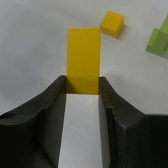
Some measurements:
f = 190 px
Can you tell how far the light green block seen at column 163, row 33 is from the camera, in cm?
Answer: Estimated at 19.8 cm.
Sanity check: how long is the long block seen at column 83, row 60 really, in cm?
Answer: Around 5.0 cm long.
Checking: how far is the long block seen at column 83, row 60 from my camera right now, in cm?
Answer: That's 14.3 cm.
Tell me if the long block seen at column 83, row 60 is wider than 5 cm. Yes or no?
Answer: no
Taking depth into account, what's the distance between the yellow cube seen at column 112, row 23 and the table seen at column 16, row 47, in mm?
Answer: The distance is about 154 mm.
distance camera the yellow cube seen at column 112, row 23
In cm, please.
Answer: Somewhere near 26.1 cm.
